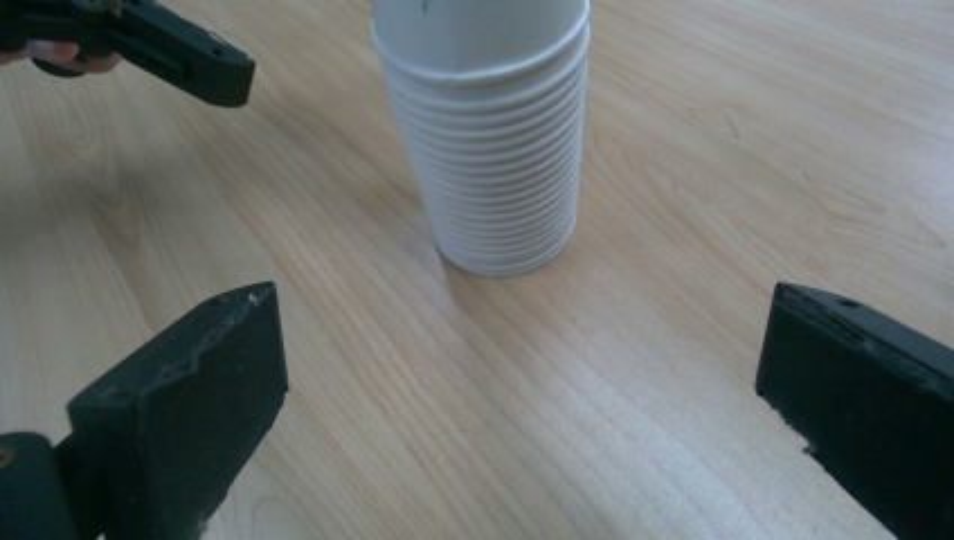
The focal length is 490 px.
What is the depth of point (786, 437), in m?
0.177
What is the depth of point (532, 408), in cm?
19.5
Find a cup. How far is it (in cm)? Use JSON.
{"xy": [482, 57], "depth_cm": 13.7}
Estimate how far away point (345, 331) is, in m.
0.224
